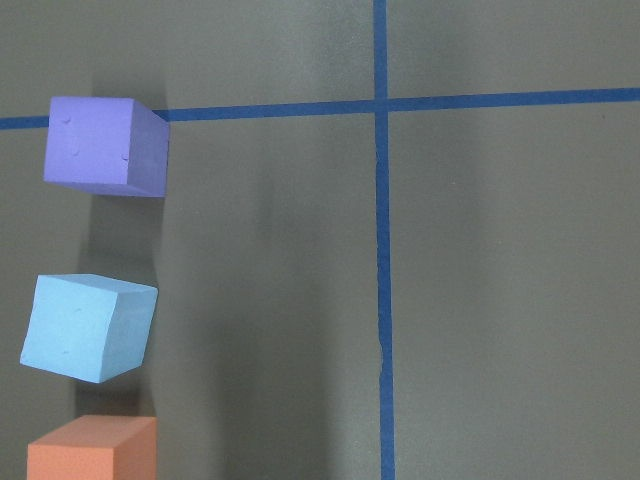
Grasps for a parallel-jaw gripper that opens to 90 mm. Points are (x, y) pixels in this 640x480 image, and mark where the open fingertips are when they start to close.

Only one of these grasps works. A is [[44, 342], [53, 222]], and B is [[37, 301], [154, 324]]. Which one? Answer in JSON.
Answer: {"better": "B", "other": "finger_hits_object"}

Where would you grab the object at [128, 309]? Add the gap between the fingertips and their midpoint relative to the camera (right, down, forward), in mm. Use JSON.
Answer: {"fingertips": [[90, 385], [106, 263]], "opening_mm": 87, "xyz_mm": [-157, 61, 327]}

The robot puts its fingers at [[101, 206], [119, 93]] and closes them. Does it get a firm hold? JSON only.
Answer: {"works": true}

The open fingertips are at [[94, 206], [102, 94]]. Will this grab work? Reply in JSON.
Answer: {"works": true}

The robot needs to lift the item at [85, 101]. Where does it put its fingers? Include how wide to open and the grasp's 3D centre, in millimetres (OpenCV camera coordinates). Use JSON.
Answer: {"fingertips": [[102, 95], [119, 206]], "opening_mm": 86, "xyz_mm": [-157, -66, 345]}

